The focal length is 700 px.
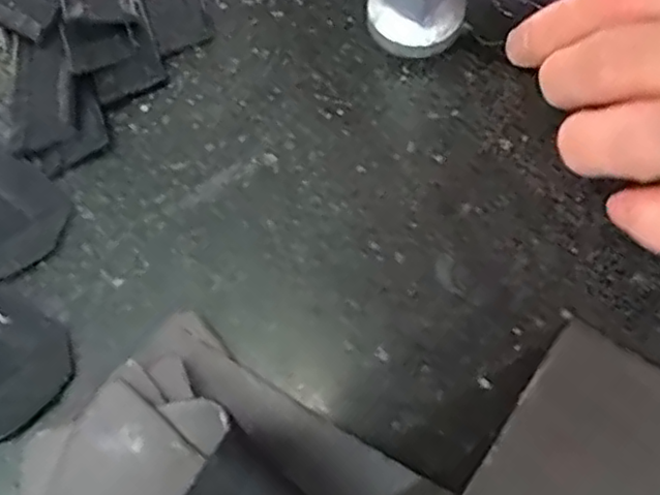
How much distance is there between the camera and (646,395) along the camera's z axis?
171 millimetres

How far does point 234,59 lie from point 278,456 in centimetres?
12.4

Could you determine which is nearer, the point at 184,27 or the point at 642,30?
the point at 642,30

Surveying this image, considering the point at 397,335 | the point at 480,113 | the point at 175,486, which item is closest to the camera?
the point at 175,486

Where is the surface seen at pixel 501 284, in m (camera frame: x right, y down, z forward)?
(0.045, 0.009, 0.189)

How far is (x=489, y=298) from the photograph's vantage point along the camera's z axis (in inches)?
7.40

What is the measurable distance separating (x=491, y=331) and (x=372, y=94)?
80 mm

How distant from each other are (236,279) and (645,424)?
0.342 ft

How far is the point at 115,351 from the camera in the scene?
0.188 m

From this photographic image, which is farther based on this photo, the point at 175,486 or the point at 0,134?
the point at 0,134

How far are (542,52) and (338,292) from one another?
0.088 metres

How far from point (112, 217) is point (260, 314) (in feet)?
0.177

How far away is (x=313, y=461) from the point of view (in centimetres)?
16.7

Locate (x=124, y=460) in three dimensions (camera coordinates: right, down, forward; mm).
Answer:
(-44, 45, 160)

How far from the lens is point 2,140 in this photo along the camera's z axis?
218mm

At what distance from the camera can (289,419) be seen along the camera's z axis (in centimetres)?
17.2

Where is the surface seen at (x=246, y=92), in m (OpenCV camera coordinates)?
(-0.027, -0.050, 0.220)

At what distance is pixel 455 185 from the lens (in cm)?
20.1

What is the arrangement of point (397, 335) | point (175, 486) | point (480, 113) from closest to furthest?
point (175, 486), point (397, 335), point (480, 113)

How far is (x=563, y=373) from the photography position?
174mm

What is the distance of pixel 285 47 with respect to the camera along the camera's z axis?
0.741ft

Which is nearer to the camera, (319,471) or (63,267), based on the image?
(319,471)

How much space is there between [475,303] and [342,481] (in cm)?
5.6
